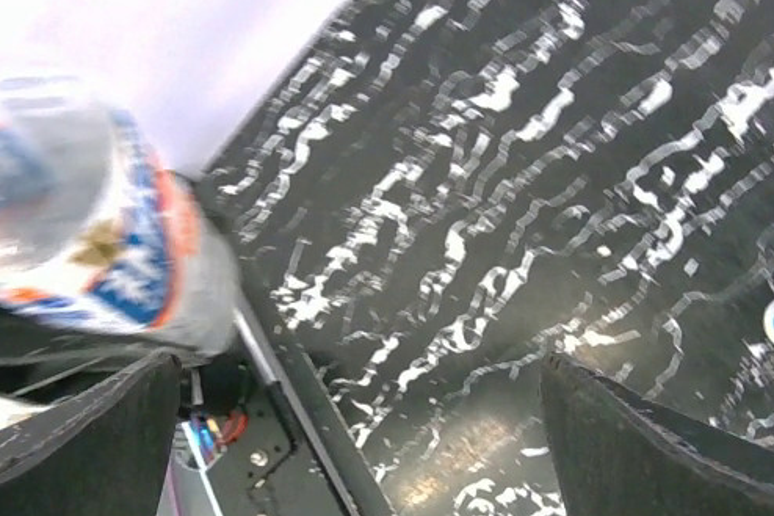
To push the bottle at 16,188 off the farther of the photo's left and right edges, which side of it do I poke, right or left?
left
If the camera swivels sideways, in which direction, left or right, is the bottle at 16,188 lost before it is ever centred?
right
